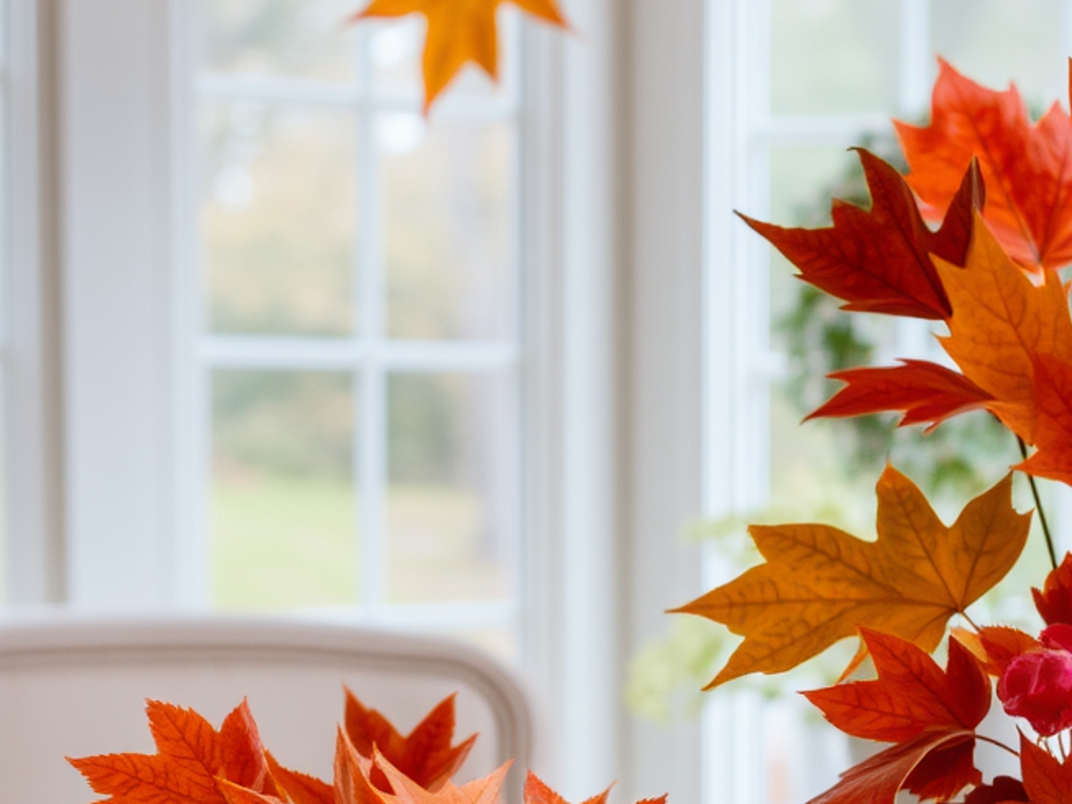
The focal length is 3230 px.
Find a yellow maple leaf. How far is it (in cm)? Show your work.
Location: (865, 576)
Edge pixels: (677, 609), (1028, 524)
Apparent size = √((1028 − 677)² + (609 − 524)²) = 361 px
Physical size ≈ 10.9 cm
Depth = focal length × physical size / apparent size = 3230 × 10.9 / 361 = 97.5 cm
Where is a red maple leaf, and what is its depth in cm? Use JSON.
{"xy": [1005, 169], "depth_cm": 102.7}
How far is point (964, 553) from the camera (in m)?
0.98
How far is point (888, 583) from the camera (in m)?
0.98
